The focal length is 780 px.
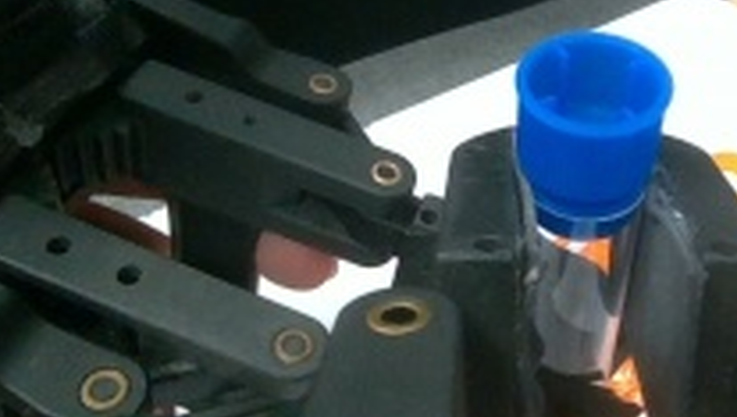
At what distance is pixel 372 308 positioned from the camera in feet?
0.23

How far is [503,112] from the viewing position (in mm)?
438

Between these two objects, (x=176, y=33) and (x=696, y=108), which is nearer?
(x=176, y=33)

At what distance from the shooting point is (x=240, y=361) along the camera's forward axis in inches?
4.30

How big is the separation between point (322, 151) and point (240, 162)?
1.4 cm

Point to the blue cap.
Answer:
(592, 122)

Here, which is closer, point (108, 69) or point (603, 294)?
point (603, 294)

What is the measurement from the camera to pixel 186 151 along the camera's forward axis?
0.14 m

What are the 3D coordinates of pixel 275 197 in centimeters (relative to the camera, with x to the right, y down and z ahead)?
(-1.5, -0.2, 13.7)

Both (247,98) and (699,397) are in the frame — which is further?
(247,98)

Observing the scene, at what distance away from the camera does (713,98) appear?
410 mm

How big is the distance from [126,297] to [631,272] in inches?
2.67

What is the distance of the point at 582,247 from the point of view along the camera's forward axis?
8.4cm

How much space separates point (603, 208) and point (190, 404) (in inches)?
2.51

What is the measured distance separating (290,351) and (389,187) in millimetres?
32

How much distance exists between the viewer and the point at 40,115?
0.409 ft

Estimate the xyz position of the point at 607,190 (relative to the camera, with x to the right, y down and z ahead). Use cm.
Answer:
(2.5, -0.2, 7.7)

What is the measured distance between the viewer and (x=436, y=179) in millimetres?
410
